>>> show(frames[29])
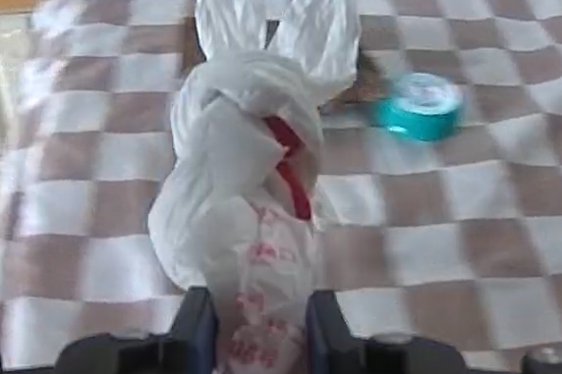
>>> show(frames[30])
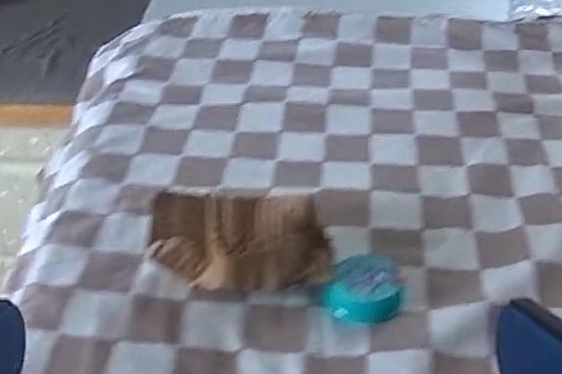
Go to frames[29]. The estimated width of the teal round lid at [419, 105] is 1.8 inches.
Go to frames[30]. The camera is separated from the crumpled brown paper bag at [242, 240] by 17.6 inches.
